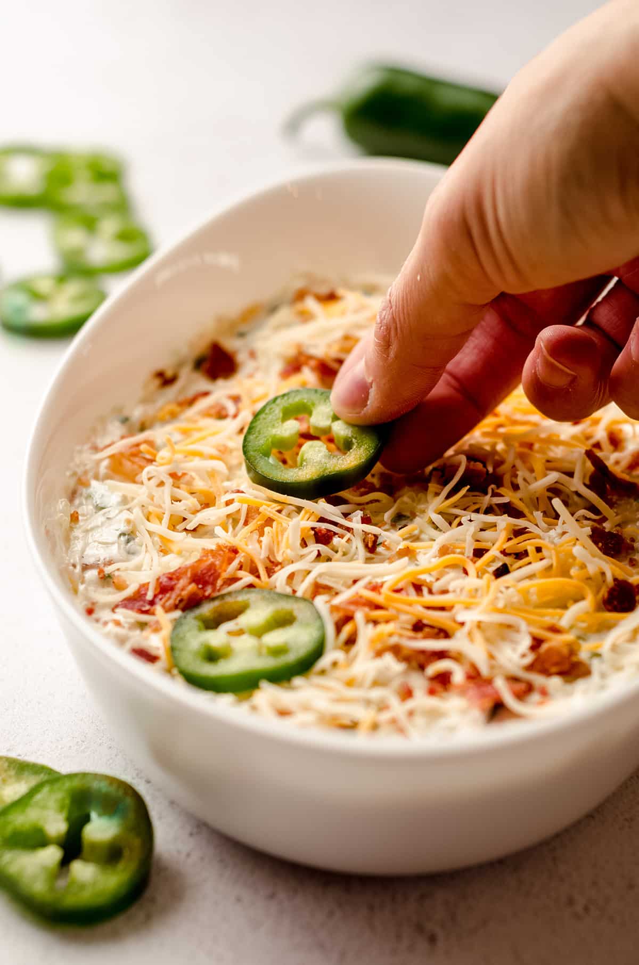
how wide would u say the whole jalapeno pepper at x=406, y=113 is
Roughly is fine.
3 centimetres
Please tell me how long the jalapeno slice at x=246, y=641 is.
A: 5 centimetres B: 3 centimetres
B: 3 centimetres
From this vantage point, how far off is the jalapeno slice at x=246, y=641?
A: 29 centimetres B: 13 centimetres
A: 29 centimetres
